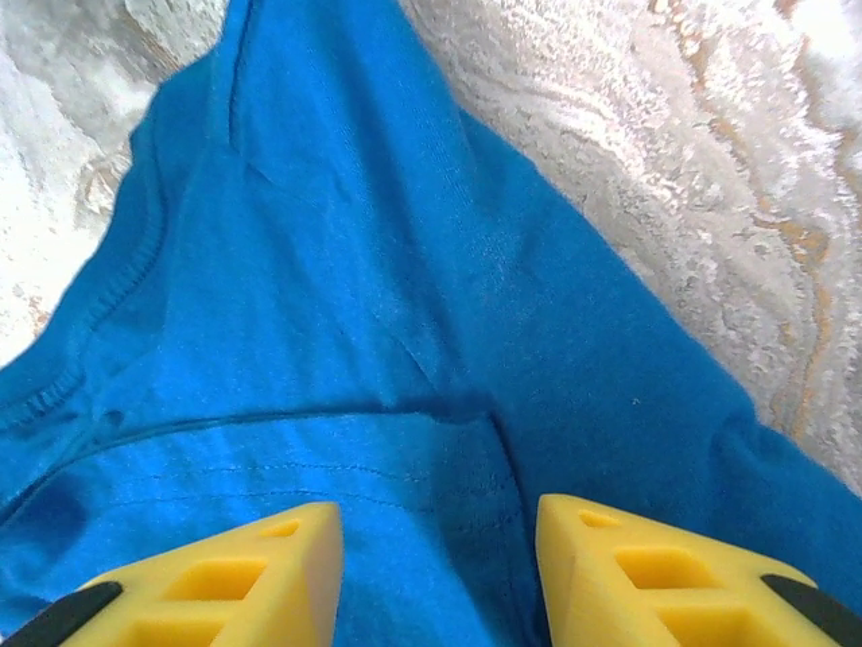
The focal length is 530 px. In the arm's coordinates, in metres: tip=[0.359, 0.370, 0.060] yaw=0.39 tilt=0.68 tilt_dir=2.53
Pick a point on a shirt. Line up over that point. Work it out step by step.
Shirt: at (350, 270)
Spot straight below the gripper: (471, 502)
Offset right in the picture ≈ -0.031 m
Offset up in the picture ≈ 0.053 m
Picture right, in the arm's axes = (cos(yaw), sin(yaw)) = (cos(0.39), sin(0.39)) = (0.925, 0.380)
Picture up, in the arm's axes = (-sin(yaw), cos(yaw)) = (-0.380, 0.925)
Move = offset right × picture right + offset up × picture up = -0.031 × (0.925, 0.380) + 0.053 × (-0.380, 0.925) = (-0.049, 0.037) m
New position = tip + move = (0.359, 0.370) + (-0.049, 0.037) = (0.310, 0.407) m
Length of the move = √((-0.049)² + 0.037²) = 0.061 m
Already lined up (within 0.02 m)? 0.061 ≥ 0.02, so no
